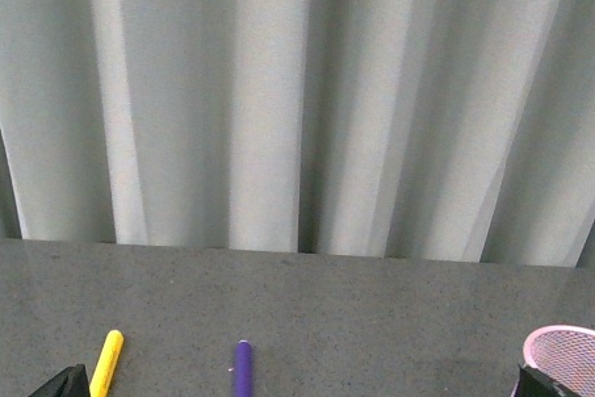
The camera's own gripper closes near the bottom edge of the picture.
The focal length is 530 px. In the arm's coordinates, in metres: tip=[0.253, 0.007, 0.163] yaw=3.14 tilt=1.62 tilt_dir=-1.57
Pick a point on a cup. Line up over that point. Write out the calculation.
Cup: at (590, 364)
Where the gripper would land: below the image
Gap right in the image ≈ 0.252 m
Gap up in the image ≈ 0.234 m
Image right, in the arm's axes = (cos(yaw), sin(yaw)) = (cos(3.14), sin(3.14)) = (-1.000, 0.002)
Image up, in the arm's axes = (-sin(yaw), cos(yaw)) = (-0.002, -1.000)
Move = gap right × image right + gap up × image up = 0.252 × (-1.000, 0.002) + 0.234 × (-0.002, -1.000) = (-0.252, -0.233) m
New position = tip + move = (0.253, 0.007) + (-0.252, -0.233) = (0.001, -0.226) m
Distance to move = √((-0.252)² + (-0.233)²) = 0.343 m
Already lined up (within 0.02 m)? 0.343 ≥ 0.02, so no
